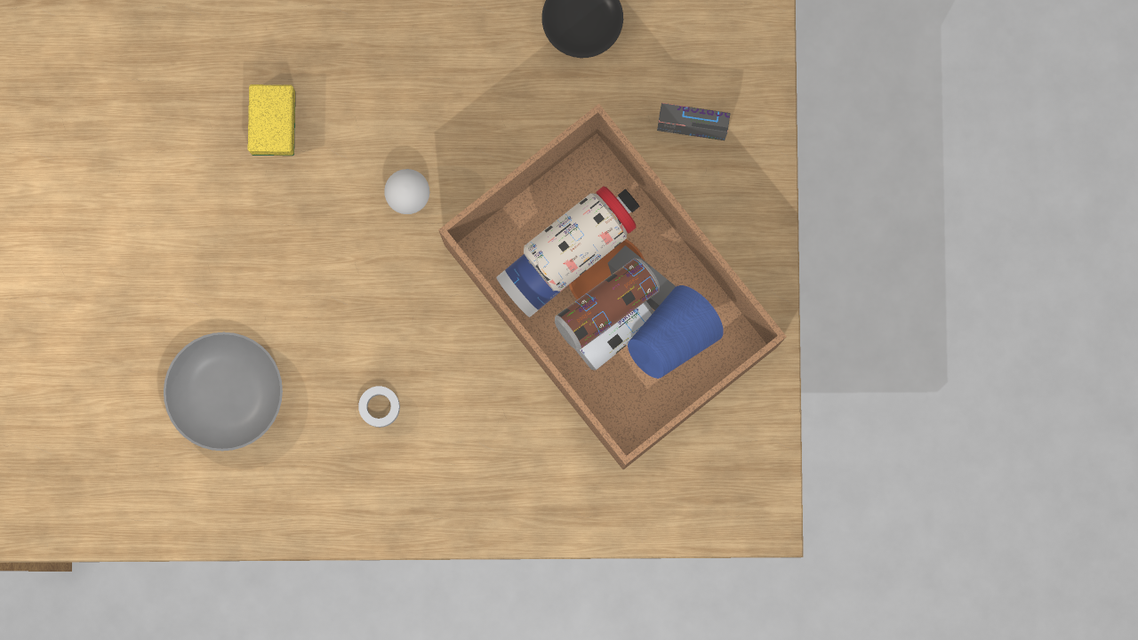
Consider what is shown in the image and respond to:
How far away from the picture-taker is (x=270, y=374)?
11.970 feet

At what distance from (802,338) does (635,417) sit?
0.864 meters

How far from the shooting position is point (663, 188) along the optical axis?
3.517 m

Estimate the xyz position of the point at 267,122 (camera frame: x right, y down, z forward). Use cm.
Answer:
(-39.8, -26.1, 365.6)

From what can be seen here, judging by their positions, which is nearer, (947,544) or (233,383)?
(233,383)

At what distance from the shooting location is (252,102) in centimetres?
365.9

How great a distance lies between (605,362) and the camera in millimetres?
3664

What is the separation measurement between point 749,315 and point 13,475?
0.989 m

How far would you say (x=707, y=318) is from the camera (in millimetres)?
3522

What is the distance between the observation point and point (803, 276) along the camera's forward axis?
14.683 ft

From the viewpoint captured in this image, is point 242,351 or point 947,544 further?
point 947,544

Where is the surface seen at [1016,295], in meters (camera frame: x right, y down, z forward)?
(0.721, -0.039, 4.472)

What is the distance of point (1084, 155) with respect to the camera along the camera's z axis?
4493mm

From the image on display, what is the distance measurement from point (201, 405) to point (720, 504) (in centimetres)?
69.6

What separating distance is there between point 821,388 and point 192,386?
1205 mm

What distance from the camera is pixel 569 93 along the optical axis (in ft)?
12.141

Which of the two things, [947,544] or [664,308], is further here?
[947,544]

